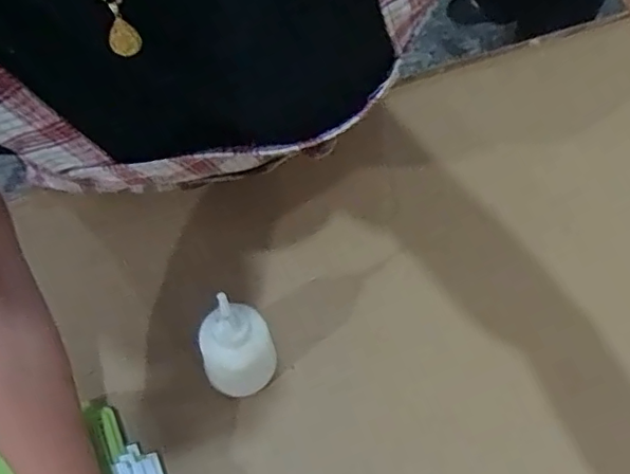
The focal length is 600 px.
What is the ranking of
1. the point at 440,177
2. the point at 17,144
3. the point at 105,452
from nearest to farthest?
the point at 17,144 < the point at 105,452 < the point at 440,177

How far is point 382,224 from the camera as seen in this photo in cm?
61.8

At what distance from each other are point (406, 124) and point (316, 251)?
189 mm

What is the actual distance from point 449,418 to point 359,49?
0.344m

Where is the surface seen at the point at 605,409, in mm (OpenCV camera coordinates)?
(261, 155, 543)

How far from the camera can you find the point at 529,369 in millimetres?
562

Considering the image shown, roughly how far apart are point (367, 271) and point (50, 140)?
36.2cm

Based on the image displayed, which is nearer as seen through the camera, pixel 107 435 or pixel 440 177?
pixel 107 435

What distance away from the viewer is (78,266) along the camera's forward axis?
1.907 feet

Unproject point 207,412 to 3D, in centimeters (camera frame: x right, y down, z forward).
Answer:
(-9.6, 15.6, 53.9)

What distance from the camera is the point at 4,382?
390 mm

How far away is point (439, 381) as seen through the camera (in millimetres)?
562

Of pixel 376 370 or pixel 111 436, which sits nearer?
pixel 111 436

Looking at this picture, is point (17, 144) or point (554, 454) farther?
point (554, 454)

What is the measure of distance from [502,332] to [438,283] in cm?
7.6

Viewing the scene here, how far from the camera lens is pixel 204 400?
1.782ft

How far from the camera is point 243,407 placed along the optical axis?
54.3 centimetres

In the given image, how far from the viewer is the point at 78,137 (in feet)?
0.965

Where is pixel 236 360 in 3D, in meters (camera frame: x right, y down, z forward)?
(-0.062, 0.097, 0.474)

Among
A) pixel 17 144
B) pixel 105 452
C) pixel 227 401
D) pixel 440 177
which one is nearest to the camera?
pixel 17 144

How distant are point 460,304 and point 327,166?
20.0cm

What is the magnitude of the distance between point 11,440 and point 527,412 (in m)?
0.421

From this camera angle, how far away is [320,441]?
0.540 meters
